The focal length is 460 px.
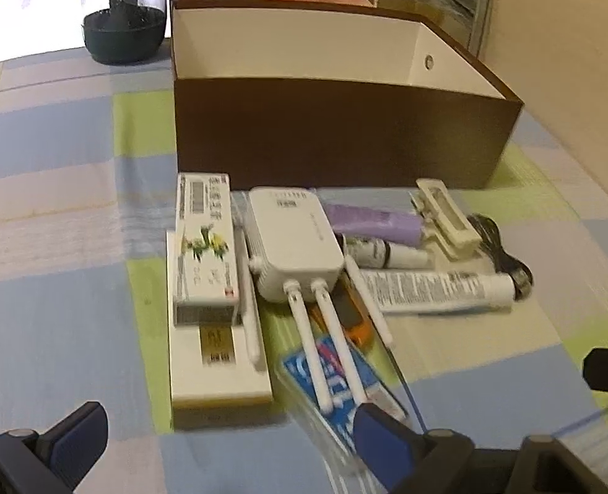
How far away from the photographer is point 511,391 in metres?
0.325

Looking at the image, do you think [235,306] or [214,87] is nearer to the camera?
[235,306]

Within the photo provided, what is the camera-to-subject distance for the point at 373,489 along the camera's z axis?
258 mm

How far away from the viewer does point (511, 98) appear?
17.23 inches

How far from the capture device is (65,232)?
0.362 metres

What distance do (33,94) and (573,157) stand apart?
0.785m

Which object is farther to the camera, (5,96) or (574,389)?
(5,96)

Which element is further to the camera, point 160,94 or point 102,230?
point 160,94

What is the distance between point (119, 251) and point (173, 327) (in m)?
0.118

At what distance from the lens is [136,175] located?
0.428 metres

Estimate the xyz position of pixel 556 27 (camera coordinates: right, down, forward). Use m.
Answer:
(0.412, -0.354, 0.595)

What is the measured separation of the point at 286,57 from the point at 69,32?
3.770 feet

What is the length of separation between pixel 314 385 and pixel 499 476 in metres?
0.181

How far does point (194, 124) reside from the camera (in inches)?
14.62

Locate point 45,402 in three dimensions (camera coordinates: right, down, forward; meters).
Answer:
(-0.167, 0.099, 0.255)

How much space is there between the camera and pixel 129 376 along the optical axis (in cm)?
28.2

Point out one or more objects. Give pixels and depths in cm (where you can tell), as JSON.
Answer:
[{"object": "cream clip", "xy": [444, 216], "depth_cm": 41.4}, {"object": "black cable", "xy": [499, 254]}, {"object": "purple tube", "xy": [373, 220], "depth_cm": 39.8}, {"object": "white tube", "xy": [435, 287], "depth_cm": 37.4}, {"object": "brown open box", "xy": [342, 127], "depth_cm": 40.5}, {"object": "blue packet", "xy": [330, 381], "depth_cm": 27.3}]

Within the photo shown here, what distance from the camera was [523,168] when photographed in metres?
0.563
